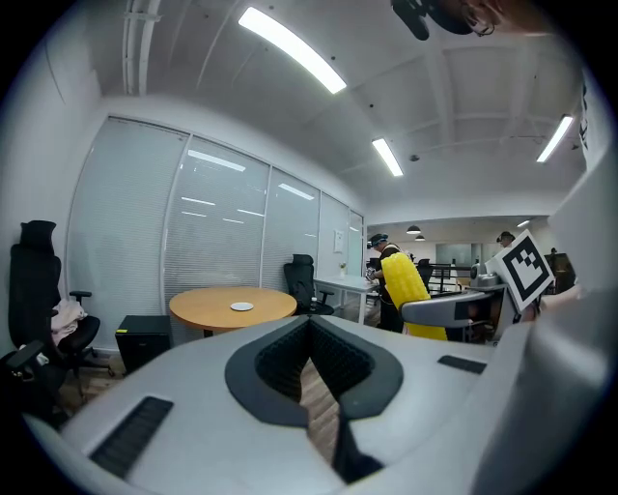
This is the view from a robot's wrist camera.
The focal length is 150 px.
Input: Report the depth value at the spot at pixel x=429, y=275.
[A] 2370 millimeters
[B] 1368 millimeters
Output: A
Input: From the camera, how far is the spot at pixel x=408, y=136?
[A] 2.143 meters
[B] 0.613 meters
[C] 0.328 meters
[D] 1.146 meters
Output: A
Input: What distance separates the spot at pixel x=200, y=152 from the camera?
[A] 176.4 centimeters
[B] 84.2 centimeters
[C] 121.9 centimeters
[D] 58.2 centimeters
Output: C
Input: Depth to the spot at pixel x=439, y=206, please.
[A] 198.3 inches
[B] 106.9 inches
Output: B
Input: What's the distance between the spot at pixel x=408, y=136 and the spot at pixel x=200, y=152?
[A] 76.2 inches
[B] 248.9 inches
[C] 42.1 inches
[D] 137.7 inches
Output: D
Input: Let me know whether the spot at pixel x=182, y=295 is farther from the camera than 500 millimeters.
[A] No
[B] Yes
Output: B
